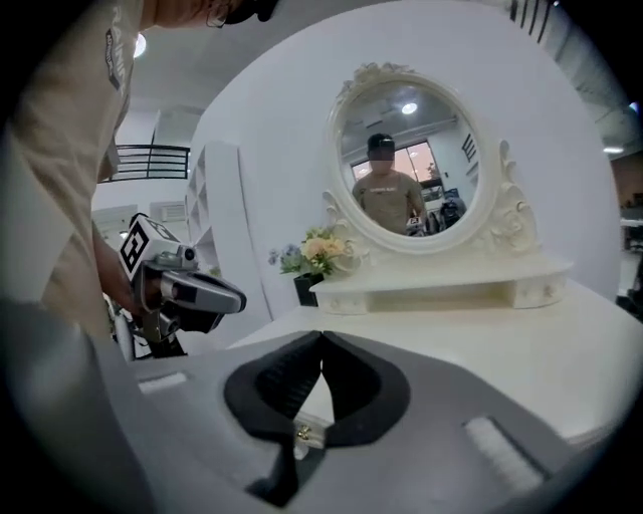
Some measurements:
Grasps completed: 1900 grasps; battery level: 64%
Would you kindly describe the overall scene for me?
A gripper with dark jaws is in the foreground, in front of a pale dressing table with an ornate oval mirror and a pot of flowers. A person stands on the left beside another hand-held device, and the mirror reflects someone wearing a cap. The room has pale walls, with a dark railing visible higher up in the background.
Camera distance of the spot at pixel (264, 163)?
The spot at pixel (264, 163) is at a depth of 82.5 centimeters.
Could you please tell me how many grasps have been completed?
1900 grasps
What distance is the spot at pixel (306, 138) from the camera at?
The range from the camera to the spot at pixel (306, 138) is 60.1 centimeters.
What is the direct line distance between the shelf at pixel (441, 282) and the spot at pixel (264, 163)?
Going straight from the shelf at pixel (441, 282) to the spot at pixel (264, 163) covers 104.8 centimeters.
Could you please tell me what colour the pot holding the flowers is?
The flower pot is black.
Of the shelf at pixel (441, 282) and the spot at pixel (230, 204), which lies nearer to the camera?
Between the shelf at pixel (441, 282) and the spot at pixel (230, 204), the one closer to the camera is the shelf at pixel (441, 282).
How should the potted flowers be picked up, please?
Grip the pot gently around its sides and keep it upright, avoiding the petals and leaves.
